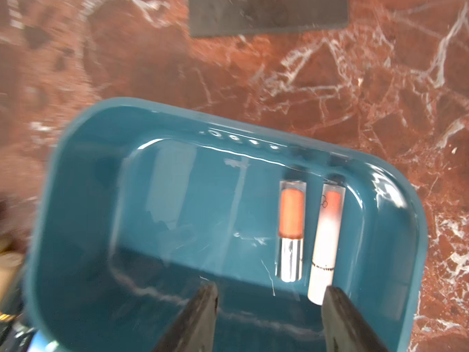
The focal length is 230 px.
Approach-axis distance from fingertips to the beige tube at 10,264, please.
~8.0 centimetres.
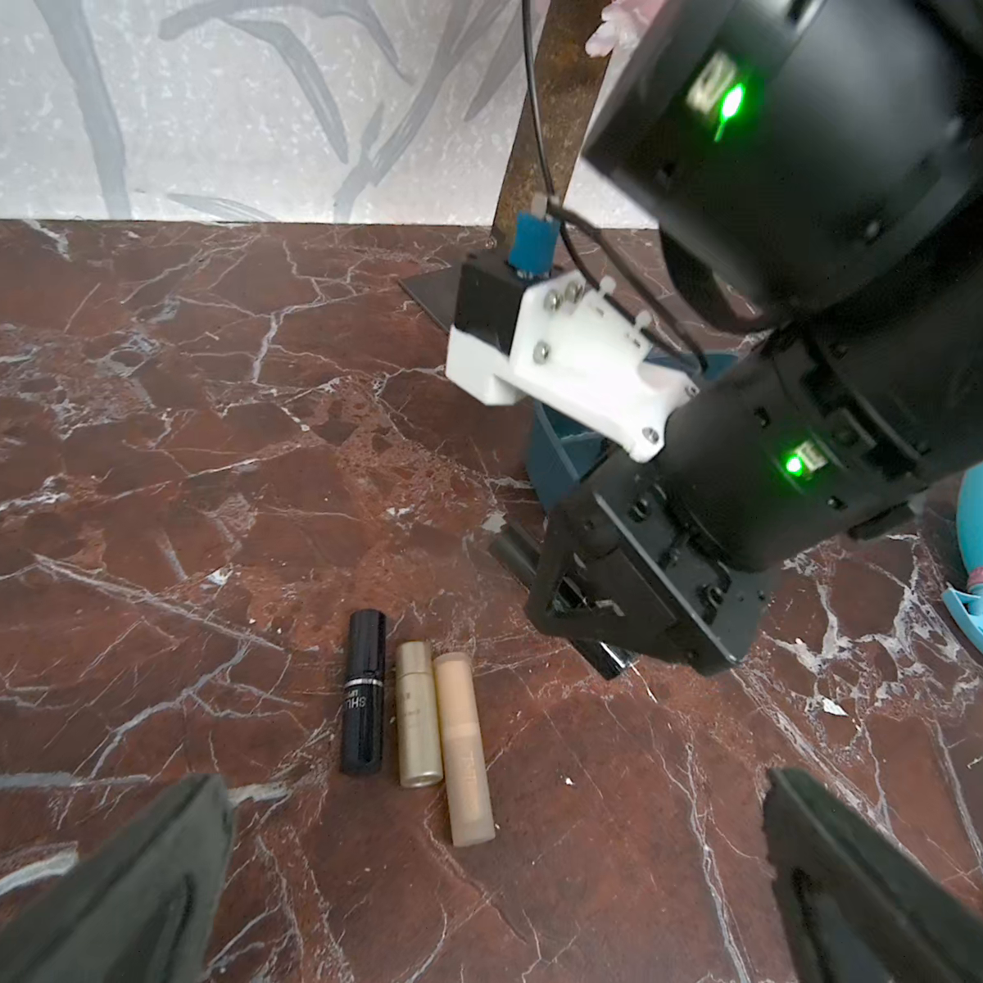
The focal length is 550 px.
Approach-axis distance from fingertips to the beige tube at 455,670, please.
~15.8 centimetres.
